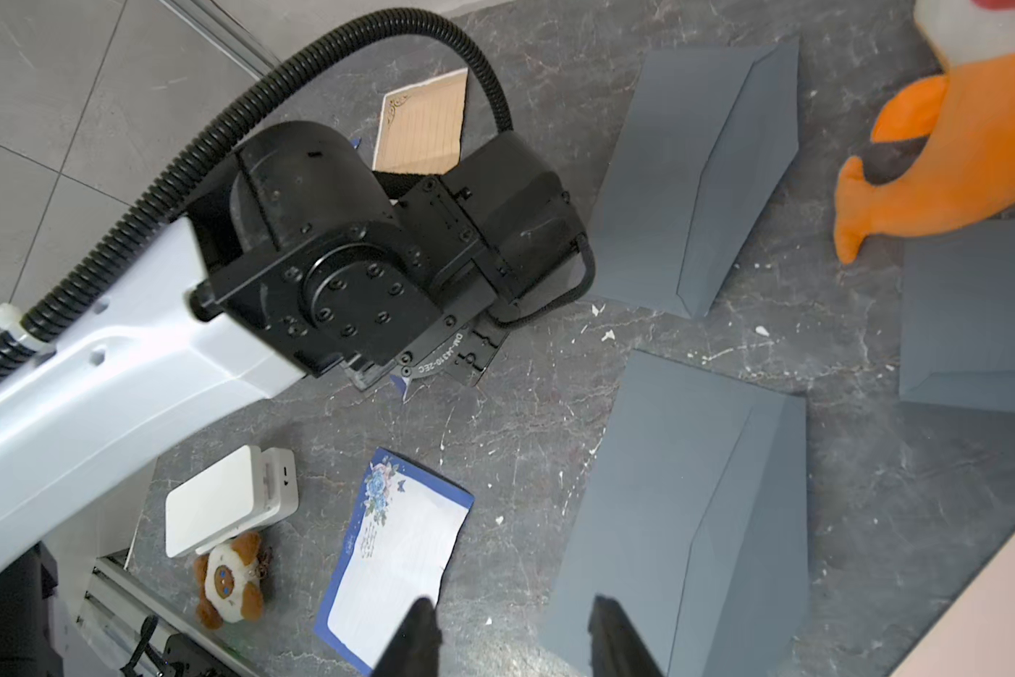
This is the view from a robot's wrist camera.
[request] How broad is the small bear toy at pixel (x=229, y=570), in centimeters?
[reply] Looks like 6.5 centimeters.
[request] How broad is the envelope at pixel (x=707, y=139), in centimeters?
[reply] Looks like 13.8 centimeters.
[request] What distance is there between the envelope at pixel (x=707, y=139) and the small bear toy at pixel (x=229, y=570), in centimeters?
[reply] Estimated: 58.3 centimeters.
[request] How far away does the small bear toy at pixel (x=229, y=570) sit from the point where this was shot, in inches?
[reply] Looks like 19.1 inches.
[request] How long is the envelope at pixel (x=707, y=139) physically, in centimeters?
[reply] I'd put the envelope at pixel (x=707, y=139) at 21.9 centimeters.
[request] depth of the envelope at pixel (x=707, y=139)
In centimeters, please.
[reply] About 40.0 centimeters.
